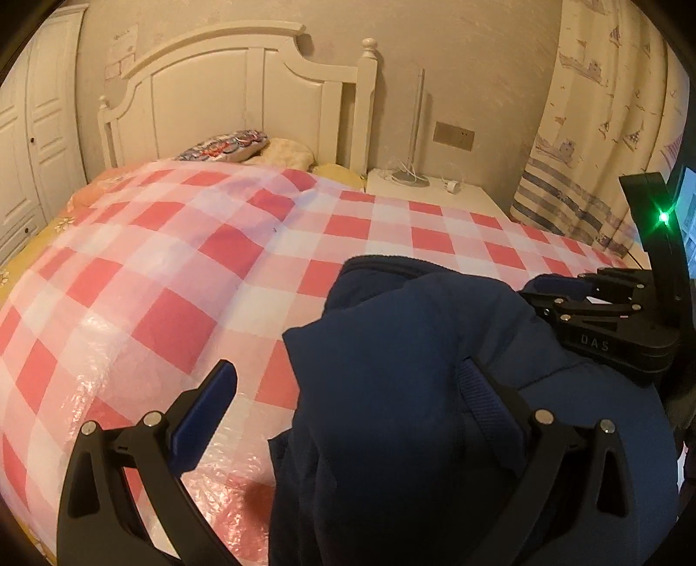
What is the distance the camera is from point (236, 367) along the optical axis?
7.11 inches

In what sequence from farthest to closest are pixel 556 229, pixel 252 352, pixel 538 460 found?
pixel 556 229 → pixel 252 352 → pixel 538 460

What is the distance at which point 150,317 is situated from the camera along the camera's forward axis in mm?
168

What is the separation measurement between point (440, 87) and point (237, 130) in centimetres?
85.4

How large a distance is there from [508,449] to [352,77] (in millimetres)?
1087

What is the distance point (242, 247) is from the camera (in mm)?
268

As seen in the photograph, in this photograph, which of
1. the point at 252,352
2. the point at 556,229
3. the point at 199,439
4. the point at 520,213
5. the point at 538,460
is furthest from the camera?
the point at 520,213

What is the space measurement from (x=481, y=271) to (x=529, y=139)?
1053 millimetres

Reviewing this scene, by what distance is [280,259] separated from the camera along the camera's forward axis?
279 mm

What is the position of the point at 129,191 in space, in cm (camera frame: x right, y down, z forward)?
(-33.4, -14.8, 29.4)

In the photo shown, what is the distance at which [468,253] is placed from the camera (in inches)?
12.80

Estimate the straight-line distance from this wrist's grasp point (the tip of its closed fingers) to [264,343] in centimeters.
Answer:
9.4

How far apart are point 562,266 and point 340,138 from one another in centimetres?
92.3

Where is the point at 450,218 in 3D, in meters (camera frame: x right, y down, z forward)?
(0.164, -0.109, 0.396)

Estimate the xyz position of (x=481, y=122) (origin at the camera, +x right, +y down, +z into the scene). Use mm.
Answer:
(556, -680, 857)

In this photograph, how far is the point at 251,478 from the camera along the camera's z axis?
123 mm

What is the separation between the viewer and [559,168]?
2.070 ft

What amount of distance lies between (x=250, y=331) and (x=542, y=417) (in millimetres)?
202

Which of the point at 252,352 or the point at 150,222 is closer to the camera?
the point at 252,352

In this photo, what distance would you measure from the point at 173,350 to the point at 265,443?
0.097 meters

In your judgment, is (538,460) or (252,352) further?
(252,352)

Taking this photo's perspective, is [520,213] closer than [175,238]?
No

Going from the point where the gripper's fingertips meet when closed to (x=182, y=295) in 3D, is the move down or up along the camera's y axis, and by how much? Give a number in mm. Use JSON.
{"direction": "up", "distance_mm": 28}

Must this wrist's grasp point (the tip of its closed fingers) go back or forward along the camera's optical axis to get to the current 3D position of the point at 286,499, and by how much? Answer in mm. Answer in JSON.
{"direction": "back", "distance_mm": 26}

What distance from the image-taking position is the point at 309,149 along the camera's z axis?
0.971 m

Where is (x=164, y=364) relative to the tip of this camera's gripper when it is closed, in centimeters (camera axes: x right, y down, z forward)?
(-13.2, 2.1, 2.6)

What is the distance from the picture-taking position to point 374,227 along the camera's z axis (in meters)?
0.350
